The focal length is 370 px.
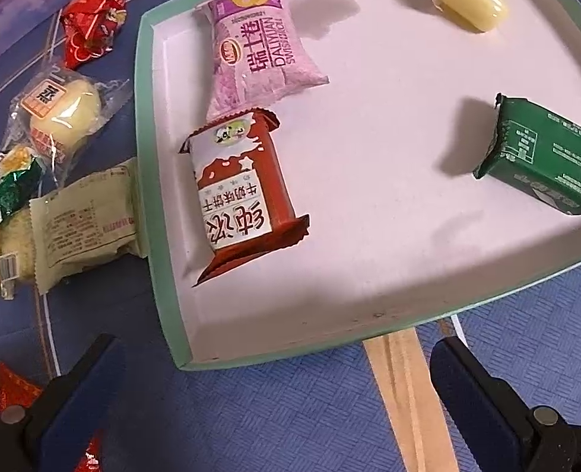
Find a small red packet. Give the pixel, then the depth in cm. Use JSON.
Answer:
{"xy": [94, 16], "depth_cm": 20.1}

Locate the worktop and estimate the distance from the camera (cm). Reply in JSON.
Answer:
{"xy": [329, 434], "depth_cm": 15.8}

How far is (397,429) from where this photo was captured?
0.153 metres

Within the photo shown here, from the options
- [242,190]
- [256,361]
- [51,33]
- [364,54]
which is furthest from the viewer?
[51,33]

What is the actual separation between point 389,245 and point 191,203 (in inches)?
4.22

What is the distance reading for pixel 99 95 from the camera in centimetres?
20.4

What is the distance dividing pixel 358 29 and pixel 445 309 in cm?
17.2

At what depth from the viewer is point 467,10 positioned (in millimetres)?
172

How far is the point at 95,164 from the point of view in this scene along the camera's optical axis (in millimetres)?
220

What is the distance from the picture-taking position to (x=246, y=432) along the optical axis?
16.6 centimetres

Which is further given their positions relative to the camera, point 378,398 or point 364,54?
point 364,54

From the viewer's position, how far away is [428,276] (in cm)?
16.4

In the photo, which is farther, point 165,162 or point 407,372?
point 165,162

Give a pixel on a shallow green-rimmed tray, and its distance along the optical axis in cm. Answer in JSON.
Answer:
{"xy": [174, 322], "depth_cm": 16.1}

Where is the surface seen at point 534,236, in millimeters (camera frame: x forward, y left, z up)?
(156, -125, -1)

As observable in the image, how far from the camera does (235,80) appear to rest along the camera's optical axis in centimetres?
17.1

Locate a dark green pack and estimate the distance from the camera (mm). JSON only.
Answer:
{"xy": [551, 158], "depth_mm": 137}

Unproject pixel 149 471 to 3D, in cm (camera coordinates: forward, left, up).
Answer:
(16.9, 8.1, -13.9)

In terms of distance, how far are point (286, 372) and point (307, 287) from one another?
43 mm

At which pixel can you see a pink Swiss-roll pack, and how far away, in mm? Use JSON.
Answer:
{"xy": [260, 46], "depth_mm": 168}

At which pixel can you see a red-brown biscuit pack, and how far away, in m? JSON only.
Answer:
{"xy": [243, 194], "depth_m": 0.163}

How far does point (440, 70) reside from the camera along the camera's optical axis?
7.23 inches

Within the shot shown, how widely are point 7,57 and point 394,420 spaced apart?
0.503m
